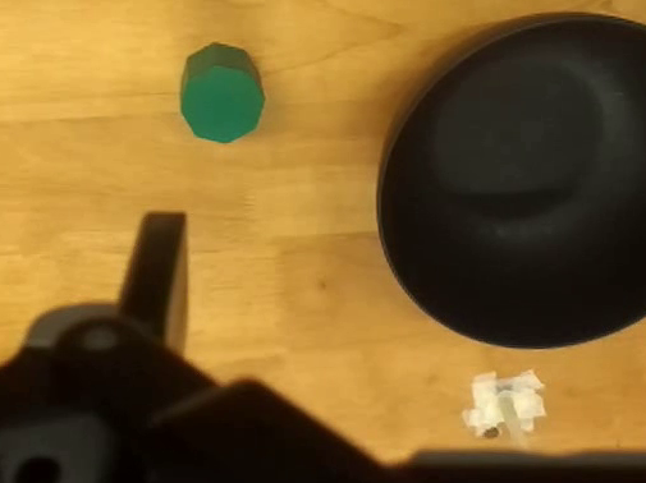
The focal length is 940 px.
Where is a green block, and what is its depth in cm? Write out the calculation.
Location: (223, 97)
Opposite edges: (222, 44), (222, 142)
Size in pixels = 142 - 44 = 98 px
True size ≈ 4.9 cm
Distance = focal length * true size / size in pixels = 940 * 4.9 / 98 = 47.0 cm
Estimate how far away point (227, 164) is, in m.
0.49
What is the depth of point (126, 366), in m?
0.11
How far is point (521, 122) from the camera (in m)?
0.49
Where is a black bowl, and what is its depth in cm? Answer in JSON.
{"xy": [564, 148], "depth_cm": 49.2}
